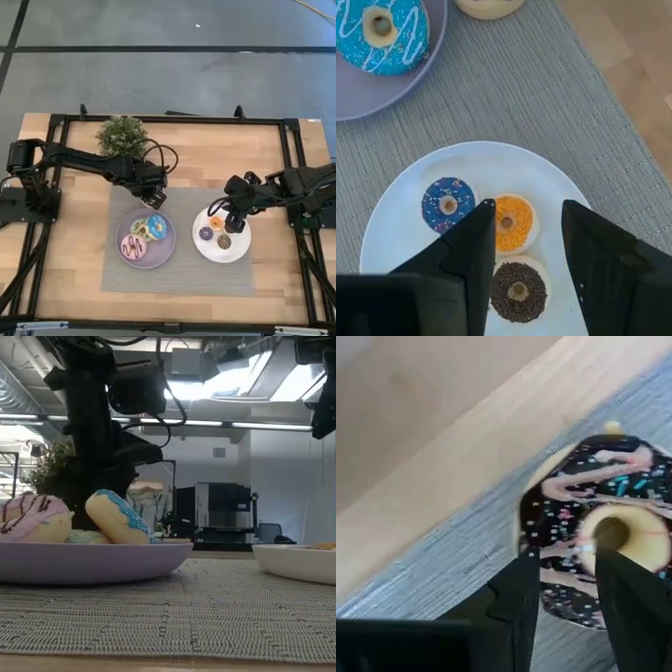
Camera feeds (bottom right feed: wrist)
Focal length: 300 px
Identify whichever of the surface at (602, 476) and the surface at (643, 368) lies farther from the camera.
The surface at (643, 368)

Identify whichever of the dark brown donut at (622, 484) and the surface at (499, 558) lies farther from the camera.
The surface at (499, 558)

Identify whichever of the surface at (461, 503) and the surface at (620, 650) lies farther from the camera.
The surface at (461, 503)

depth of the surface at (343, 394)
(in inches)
5.6 inches

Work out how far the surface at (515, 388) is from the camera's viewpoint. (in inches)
5.5 inches

